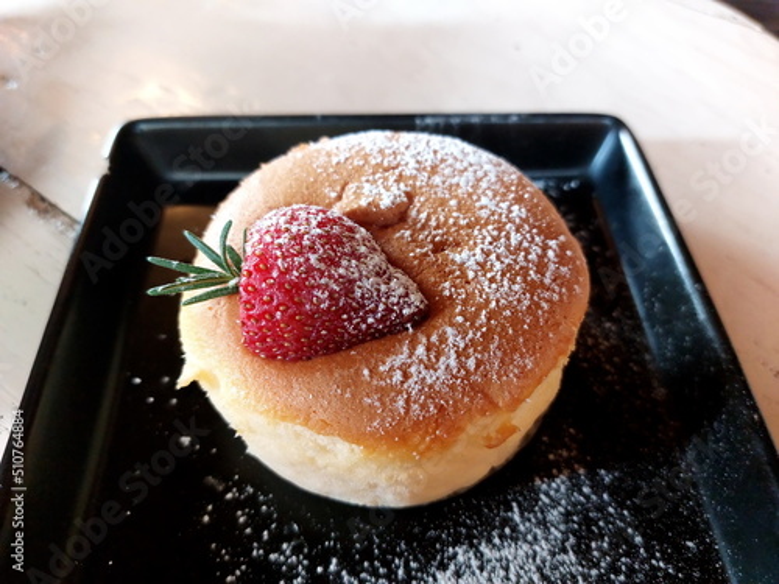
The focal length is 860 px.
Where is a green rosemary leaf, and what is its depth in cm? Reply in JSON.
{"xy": [187, 285], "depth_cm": 18.8}
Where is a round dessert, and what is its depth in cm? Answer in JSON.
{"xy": [426, 365], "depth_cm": 18.9}
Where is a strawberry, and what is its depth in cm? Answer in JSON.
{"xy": [304, 284], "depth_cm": 17.9}
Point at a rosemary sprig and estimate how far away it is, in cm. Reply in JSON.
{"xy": [203, 274], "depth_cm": 19.2}
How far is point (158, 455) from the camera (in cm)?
22.1
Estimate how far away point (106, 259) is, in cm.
24.6
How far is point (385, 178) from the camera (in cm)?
21.9
